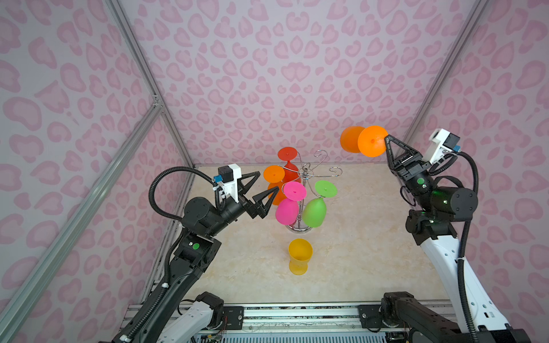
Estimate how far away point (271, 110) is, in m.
1.015
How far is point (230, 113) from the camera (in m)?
1.021
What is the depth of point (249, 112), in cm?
101.7
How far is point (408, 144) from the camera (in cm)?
113.2
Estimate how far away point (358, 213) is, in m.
1.028
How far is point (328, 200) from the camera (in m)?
1.072
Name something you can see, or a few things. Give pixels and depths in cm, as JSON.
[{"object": "pink wine glass", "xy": [294, 192], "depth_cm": 68.9}, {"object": "red wine glass", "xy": [288, 154], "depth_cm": 81.5}]
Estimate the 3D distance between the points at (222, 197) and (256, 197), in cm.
8.2
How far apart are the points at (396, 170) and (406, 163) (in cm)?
2.7
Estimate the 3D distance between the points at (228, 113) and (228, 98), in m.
0.078
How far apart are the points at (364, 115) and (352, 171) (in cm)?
31.0
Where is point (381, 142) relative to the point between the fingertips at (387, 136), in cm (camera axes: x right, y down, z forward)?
-1.2, 1.2, 0.4
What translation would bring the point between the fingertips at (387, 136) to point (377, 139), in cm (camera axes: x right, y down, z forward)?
-2.2, 0.5, 0.3
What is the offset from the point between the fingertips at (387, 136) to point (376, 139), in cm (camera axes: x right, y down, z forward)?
-2.5, 0.5, 0.3
